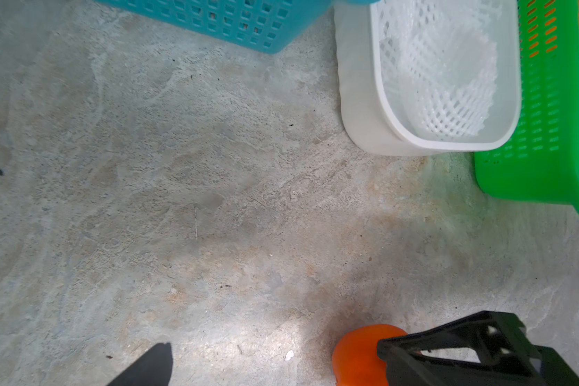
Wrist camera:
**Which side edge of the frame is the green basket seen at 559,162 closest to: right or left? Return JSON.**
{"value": "right"}

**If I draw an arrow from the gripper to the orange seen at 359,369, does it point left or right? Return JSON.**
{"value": "right"}

